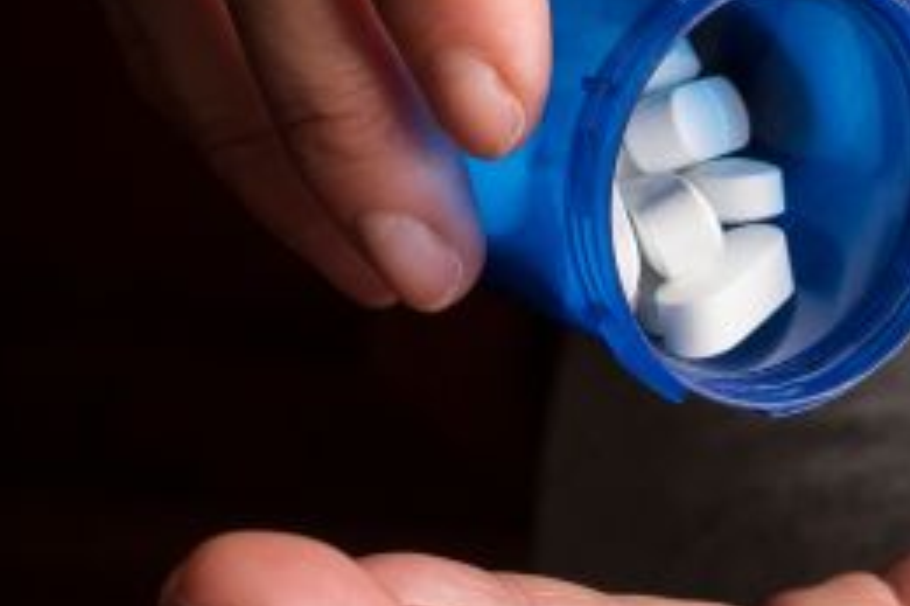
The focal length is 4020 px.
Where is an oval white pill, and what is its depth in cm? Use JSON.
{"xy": [726, 295], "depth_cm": 43.1}
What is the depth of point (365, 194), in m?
0.411
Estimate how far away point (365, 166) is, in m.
0.410
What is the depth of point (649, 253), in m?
0.437
